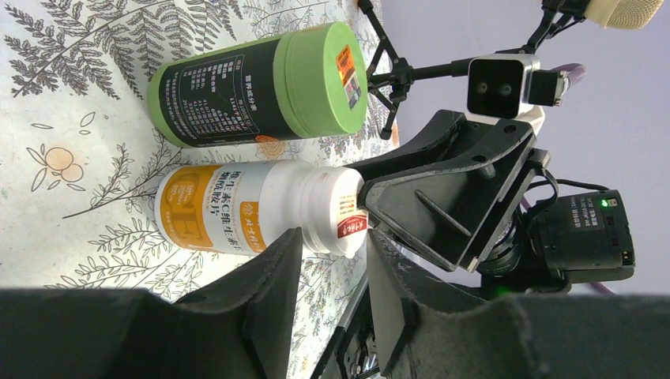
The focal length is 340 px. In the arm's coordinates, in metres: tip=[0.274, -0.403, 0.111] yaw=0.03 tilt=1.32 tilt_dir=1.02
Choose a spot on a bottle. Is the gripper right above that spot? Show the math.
Bottle: pixel (229, 205)
Going straight down, the gripper lands at: (331, 235)
Offset right in the image ≈ -0.012 m
Offset up in the image ≈ 0.014 m
Image right, in the arm's axes = (cos(yaw), sin(yaw)) = (cos(0.03), sin(0.03)) = (1.000, 0.030)
Image up, in the arm's axes = (-sin(yaw), cos(yaw)) = (-0.030, 1.000)
Move = offset right × image right + offset up × image up = -0.012 × (1.000, 0.030) + 0.014 × (-0.030, 1.000) = (-0.012, 0.014) m
New position = tip + move = (0.274, -0.403) + (-0.012, 0.014) = (0.262, -0.389) m
Length of the move = √((-0.012)² + 0.014²) = 0.018 m
Lined up (within 0.02 m)? 0.018 < 0.02, so yes
